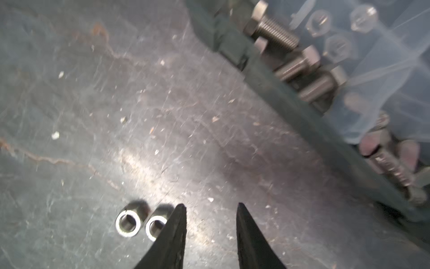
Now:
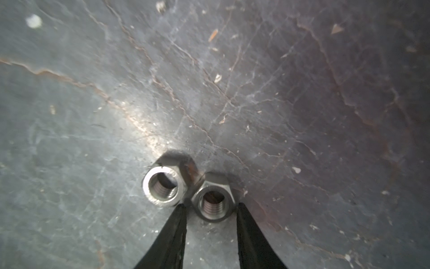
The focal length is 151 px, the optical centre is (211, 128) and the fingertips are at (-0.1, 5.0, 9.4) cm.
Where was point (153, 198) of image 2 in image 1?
[123, 232]
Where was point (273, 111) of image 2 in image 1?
[190, 166]
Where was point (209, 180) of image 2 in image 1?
[155, 213]
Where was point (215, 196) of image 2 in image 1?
[160, 223]
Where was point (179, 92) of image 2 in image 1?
[135, 162]
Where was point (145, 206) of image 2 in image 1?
[119, 238]
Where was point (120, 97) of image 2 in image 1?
[102, 169]
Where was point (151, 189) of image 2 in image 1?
[121, 226]
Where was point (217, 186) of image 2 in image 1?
[162, 217]
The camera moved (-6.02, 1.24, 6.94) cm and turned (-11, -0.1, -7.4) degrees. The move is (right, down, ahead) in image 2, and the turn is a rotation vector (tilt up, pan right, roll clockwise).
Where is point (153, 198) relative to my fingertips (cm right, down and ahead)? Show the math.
In image 1: (123, 232)
Lens distortion: small
With the camera's turn undone = (123, 232) rotated by (11, 0.1, 7.4) degrees = (122, 183)
Shift in x = 122 - 153 = -31 px
Pixels from centre = 122 - 211 = -89 px
Depth = (focal length * move right - pixels from centre * move ahead) / shift = (151 * (-6.02) - (-89) * 6.94) / (-31) = (-909.02 - (-617.66)) / (-31) = -291.36 / (-31) = 9.4 cm
Right of the camera: about -3.6 cm
Down from the camera: about 4.1 cm
From the fingertips = (right, down, depth) - fingertips = (-3.6, 4.1, 9.4) - (-0.1, 5.0, 9.4) = (-3.5, -0.9, 0.0) cm
Would closing now pinch that exact spot? maybe
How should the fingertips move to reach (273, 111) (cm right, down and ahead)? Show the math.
In image 1: (190, 166)
Lens distortion: small
With the camera's turn undone = (190, 166) rotated by (11, 0.1, 7.4) degrees = (188, 133)
Shift in x = 188 - 273 = -85 px
Pixels from centre = 188 - 211 = -23 px
Depth = (focal length * move right - pixels from centre * move ahead) / shift = (151 * (-6.02) - (-23) * 6.94) / (-85) = (-909.02 - (-159.62)) / (-85) = -749.4 / (-85) = 8.8 cm
Right of the camera = (x - centre x) * depth / focal length = (273 - 211) * 8.8 / 151 = 3.6 cm
Down from the camera = (y - centre y) * depth / focal length = (111 - 128) * 8.8 / 151 = -1.0 cm
From the fingertips = (right, down, depth) - fingertips = (3.6, -1.0, 8.8) - (-0.1, 5.0, 9.4) = (3.7, -6.0, -0.6) cm
Would closing now pinch that exact spot? no
